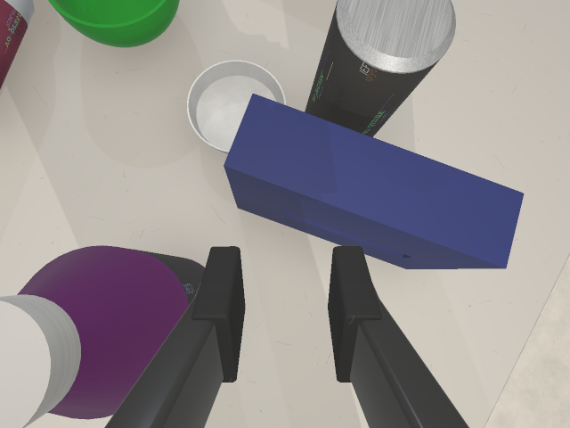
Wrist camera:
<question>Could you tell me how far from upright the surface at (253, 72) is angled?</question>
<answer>13 deg</answer>
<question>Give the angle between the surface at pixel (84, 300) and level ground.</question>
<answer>65 deg</answer>
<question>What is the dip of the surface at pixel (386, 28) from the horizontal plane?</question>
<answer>0 deg</answer>
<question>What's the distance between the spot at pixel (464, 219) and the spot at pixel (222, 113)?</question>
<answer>0.19 meters</answer>
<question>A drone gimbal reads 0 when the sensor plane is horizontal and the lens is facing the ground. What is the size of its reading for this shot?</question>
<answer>10 deg</answer>
